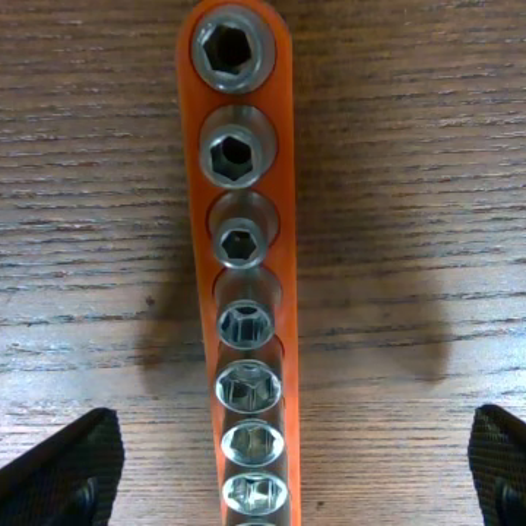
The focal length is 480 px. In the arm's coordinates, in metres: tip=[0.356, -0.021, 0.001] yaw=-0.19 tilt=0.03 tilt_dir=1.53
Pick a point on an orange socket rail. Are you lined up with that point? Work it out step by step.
Orange socket rail: at (234, 41)
Spot straight below the gripper: (294, 431)
Offset right in the picture ≈ -0.008 m
Offset up in the picture ≈ 0.071 m
Picture right, in the arm's axes = (cos(yaw), sin(yaw)) = (cos(-0.19), sin(-0.19)) = (0.982, -0.189)
Picture up, in the arm's axes = (-sin(yaw), cos(yaw)) = (0.189, 0.982)
Move = offset right · picture right + offset up · picture up = -0.008 · (0.982, -0.189) + 0.071 · (0.189, 0.982) = (0.006, 0.071) m
Target = tip + move = (0.356, -0.021) + (0.006, 0.071) = (0.362, 0.050) m
Distance to move = √(0.006² + 0.071²) = 0.071 m
Lined up (within 0.02 m)? 0.071 ≥ 0.02, so no
